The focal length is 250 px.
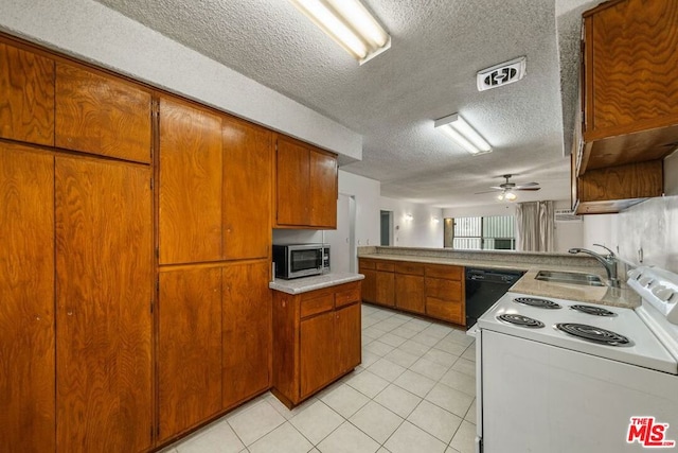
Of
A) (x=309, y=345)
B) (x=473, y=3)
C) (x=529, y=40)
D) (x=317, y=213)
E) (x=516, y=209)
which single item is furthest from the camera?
(x=516, y=209)

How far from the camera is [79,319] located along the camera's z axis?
1.28 metres

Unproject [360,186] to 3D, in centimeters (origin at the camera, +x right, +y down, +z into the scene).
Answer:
(44, -82, 504)

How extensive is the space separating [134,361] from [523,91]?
336cm

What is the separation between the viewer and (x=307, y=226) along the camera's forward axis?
242 centimetres

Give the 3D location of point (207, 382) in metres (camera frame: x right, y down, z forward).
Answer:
(-0.92, 1.08, 1.71)

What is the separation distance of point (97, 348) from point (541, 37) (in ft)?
10.1

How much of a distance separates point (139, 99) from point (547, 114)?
3333 millimetres

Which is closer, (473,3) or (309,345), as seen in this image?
(473,3)

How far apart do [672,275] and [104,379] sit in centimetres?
284

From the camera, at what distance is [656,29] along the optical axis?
0.84 meters

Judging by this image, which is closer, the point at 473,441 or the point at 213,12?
the point at 213,12

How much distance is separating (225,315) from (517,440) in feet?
5.88

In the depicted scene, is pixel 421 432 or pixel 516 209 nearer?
pixel 421 432

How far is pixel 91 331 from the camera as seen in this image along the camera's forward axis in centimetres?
131

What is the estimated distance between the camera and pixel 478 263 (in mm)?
3531

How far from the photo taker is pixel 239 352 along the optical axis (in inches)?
74.2

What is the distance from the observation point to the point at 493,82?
1.79 meters

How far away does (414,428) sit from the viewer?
1.71 metres

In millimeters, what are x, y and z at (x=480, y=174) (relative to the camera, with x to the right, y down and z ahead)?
(2742, -1007, 4781)

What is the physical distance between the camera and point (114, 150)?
137 cm

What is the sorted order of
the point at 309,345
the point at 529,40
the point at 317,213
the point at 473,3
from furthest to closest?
the point at 317,213 → the point at 309,345 → the point at 529,40 → the point at 473,3

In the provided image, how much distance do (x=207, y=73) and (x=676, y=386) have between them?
8.64 ft
